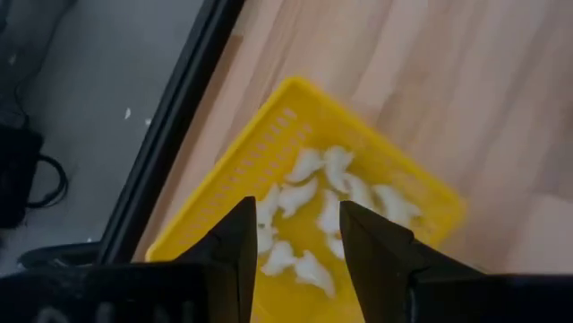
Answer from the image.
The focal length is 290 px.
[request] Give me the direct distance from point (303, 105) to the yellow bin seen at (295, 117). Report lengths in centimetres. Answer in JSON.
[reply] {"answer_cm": 1.2}
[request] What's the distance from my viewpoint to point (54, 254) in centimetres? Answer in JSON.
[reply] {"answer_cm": 26.9}
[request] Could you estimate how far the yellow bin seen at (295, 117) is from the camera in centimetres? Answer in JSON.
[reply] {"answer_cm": 18.6}
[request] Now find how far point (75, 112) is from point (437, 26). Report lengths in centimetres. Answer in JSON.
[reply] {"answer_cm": 203.0}
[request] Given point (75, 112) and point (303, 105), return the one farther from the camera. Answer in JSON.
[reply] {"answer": "point (75, 112)"}
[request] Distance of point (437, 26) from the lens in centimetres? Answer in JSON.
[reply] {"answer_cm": 19.3}
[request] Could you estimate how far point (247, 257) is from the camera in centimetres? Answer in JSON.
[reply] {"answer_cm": 7.2}
